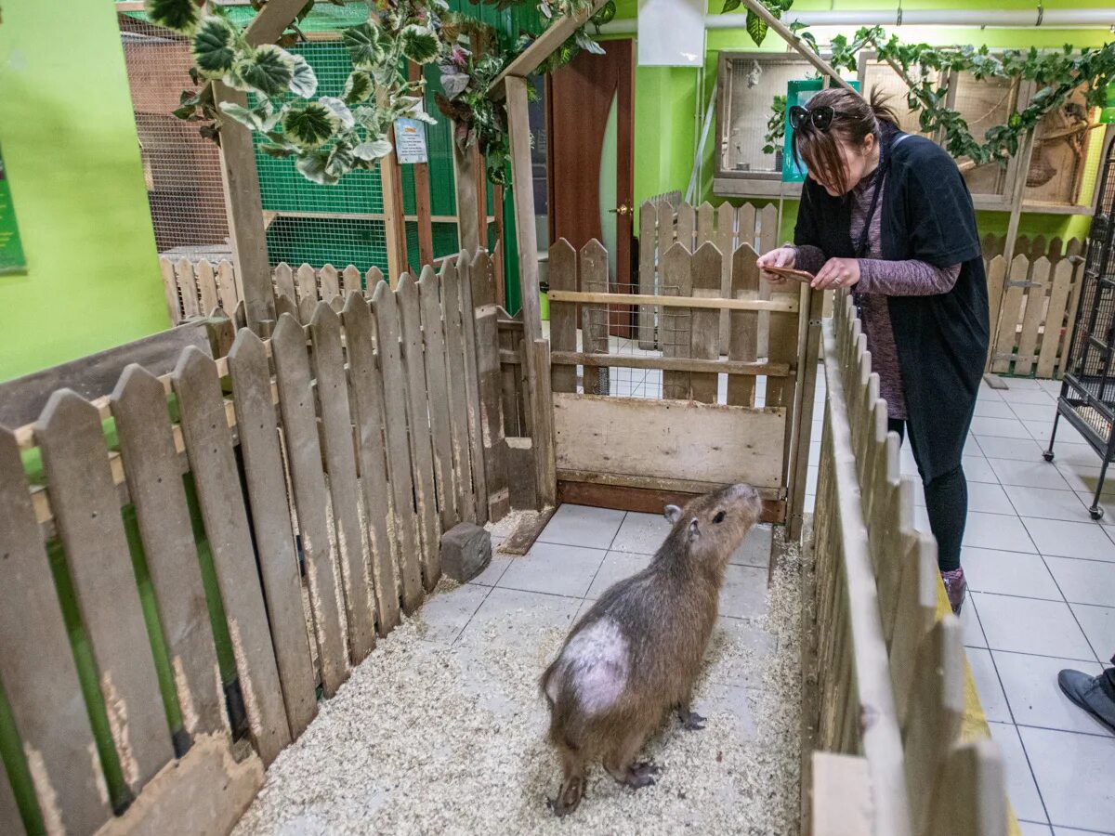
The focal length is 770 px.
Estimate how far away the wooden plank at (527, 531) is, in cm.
326.4
